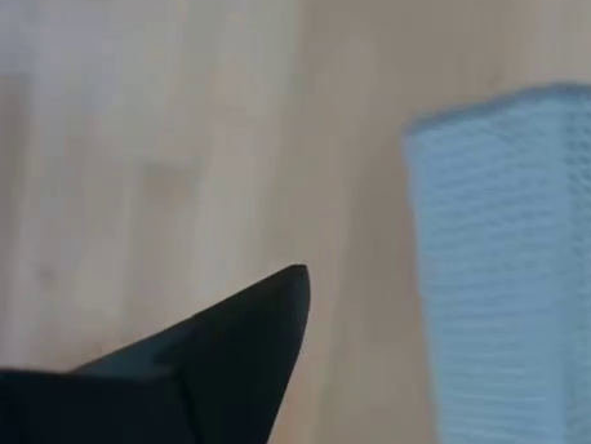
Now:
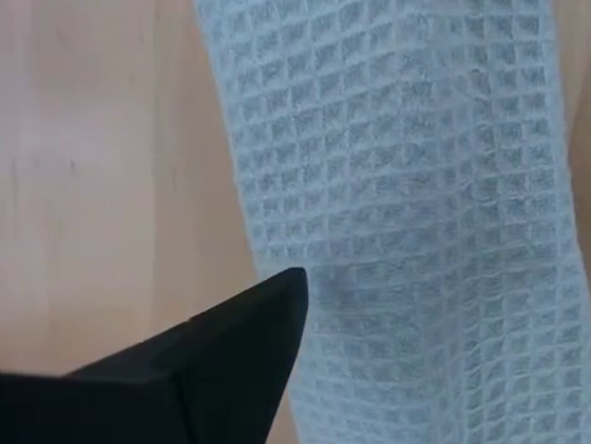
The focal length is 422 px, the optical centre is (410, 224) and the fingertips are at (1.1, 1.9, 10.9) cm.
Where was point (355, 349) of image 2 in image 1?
[497, 355]
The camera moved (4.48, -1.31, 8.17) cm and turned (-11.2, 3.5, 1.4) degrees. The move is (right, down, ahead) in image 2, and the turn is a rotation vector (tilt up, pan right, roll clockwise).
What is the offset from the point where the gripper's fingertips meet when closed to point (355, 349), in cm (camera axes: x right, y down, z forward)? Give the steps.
Same point in image 1: (497, 355)
Lens distortion: small
With the camera's turn undone = (497, 355) rotated by (11.2, -3.5, -1.4) degrees = (470, 266)
Parallax in x = 470 - 355 = 115 px
Pixels from centre = 470 - 410 = 60 px
Depth = (focal length * move right - pixels from centre * move ahead) / parallax = (422 * 4.48 - 60 * 8.17) / 115 = (1890.56 - 490.2) / 115 = 1400.36 / 115 = 12.2 cm
Right of the camera = (x - centre x) * depth / focal length = (355 - 410) * 12.2 / 422 = -1.6 cm
Down from the camera = (y - centre y) * depth / focal length = (349 - 224) * 12.2 / 422 = 3.6 cm
From the fingertips = (right, down, depth) - fingertips = (-1.6, 3.6, 12.2) - (1.1, 1.9, 10.9) = (-2.7, 1.7, 1.3) cm
If I closed now, would that point be between the fingertips? no
